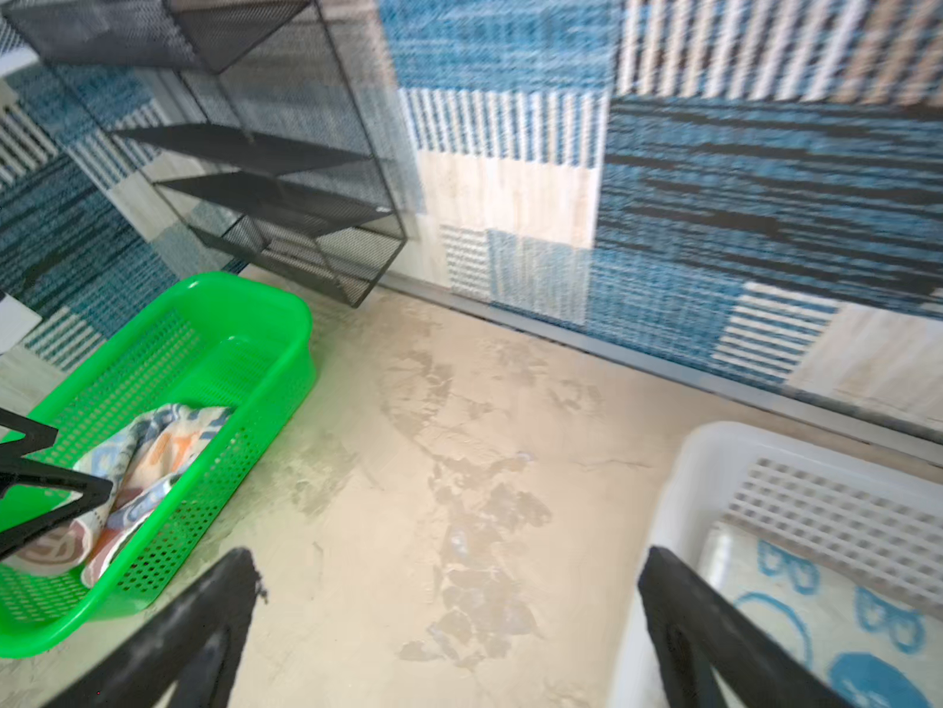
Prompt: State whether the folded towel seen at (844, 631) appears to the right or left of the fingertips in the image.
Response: right

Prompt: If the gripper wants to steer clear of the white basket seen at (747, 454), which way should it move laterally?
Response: left

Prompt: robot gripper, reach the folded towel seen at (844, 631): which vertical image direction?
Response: down

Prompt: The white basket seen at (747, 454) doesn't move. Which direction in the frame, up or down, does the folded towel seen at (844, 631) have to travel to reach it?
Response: up

